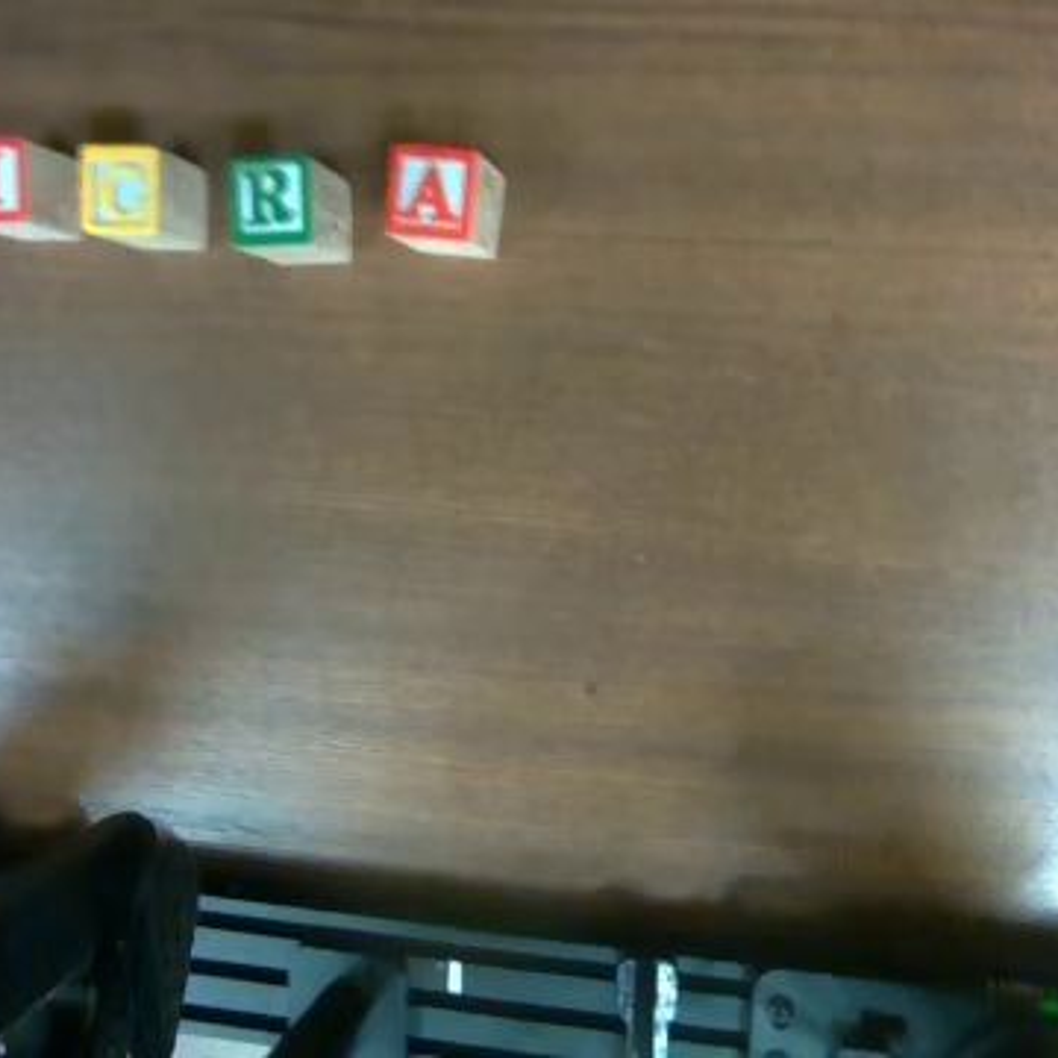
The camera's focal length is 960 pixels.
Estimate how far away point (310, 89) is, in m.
0.351
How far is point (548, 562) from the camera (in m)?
0.355
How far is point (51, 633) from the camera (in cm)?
38.9
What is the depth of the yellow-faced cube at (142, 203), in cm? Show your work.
Real size ≈ 3.5 cm
Edge pixels: (142, 145), (142, 248)
Apparent size = 248 - 145 = 103 px
Distance = focal length · real size / apparent size = 960 · 3.5 / 103 = 32.6 cm
